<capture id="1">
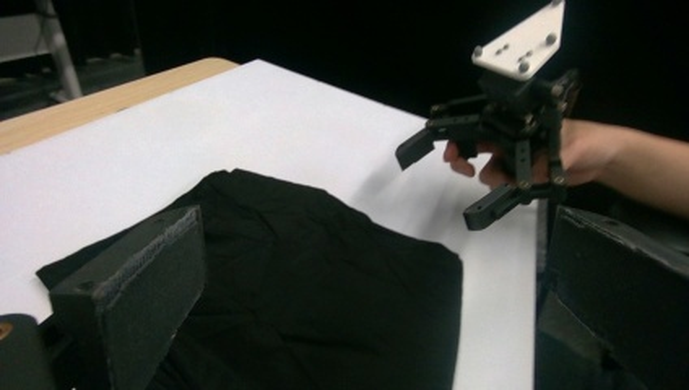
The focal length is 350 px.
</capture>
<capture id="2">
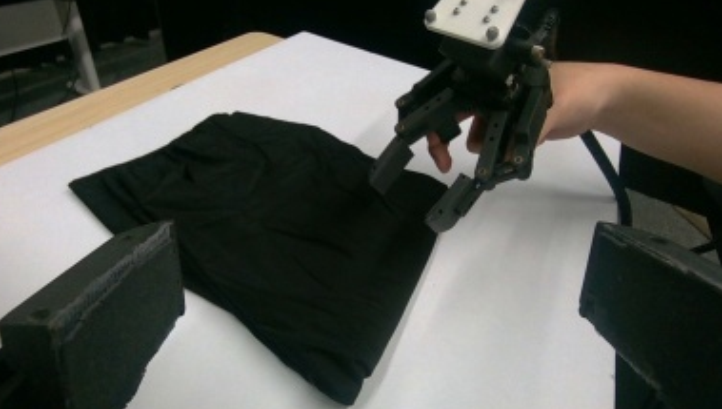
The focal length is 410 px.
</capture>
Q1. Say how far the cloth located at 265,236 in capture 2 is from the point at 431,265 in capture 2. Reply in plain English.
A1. My estimate is 13cm.

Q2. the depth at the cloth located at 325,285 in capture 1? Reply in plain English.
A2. I'd say 28cm.

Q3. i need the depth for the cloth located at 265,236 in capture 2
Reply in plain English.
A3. Close to 31cm.

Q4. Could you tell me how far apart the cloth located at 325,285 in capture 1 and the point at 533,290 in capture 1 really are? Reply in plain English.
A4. About 20cm apart.

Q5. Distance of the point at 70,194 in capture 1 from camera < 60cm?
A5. yes

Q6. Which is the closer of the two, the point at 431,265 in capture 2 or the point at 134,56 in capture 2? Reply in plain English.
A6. The nearer one is the point at 431,265 in capture 2.

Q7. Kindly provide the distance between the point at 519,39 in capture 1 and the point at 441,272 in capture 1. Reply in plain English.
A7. Best guess: 20cm.

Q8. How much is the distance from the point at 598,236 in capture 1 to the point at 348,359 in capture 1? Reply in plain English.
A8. ~20cm

